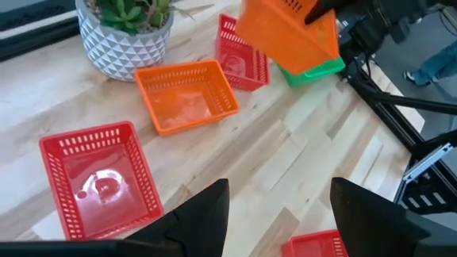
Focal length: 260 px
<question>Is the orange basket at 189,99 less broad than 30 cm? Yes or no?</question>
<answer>Yes.</answer>
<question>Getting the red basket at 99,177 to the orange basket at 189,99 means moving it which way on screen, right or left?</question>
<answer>Right.</answer>
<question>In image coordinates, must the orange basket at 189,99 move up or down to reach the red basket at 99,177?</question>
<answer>Down.</answer>
